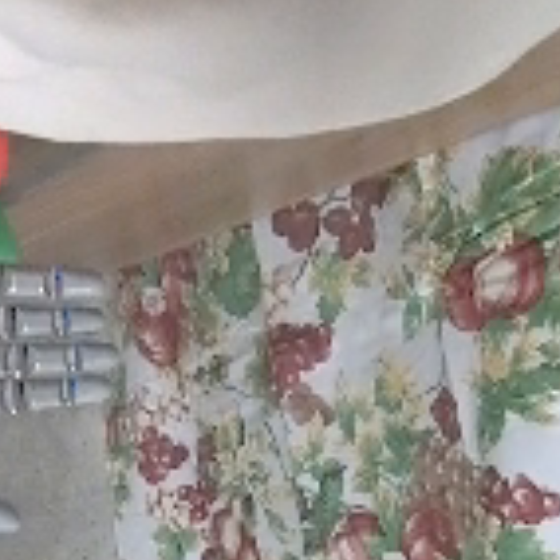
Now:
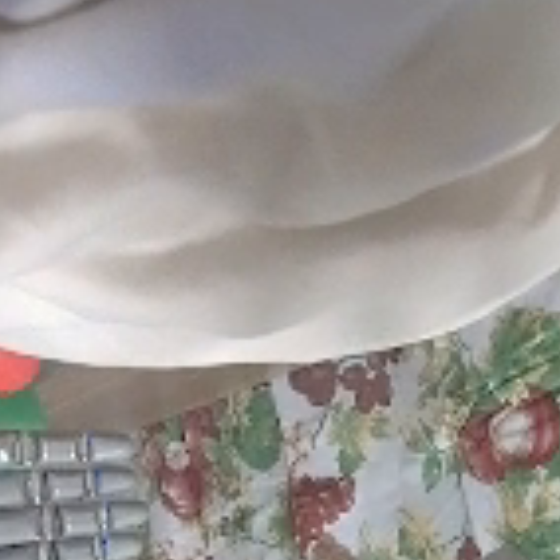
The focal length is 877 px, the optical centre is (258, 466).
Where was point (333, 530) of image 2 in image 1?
[309, 379]
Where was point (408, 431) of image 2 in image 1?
[390, 278]
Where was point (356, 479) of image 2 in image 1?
[335, 327]
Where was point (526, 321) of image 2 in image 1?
[518, 161]
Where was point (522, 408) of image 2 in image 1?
[507, 254]
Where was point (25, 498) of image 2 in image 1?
out of view
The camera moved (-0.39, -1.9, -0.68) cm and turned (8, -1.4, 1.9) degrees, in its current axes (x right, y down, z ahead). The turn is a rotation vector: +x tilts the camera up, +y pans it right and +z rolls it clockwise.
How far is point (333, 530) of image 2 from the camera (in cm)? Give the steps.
Match in image 1: (309, 379)
Lens distortion: small, but non-square pixels can throw off triangulation
Estimated depth ~ 83.4 cm
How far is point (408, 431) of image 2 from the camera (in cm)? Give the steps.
Match in image 1: (390, 278)
Lens distortion: small, but non-square pixels can throw off triangulation
Estimated depth ~ 75.9 cm
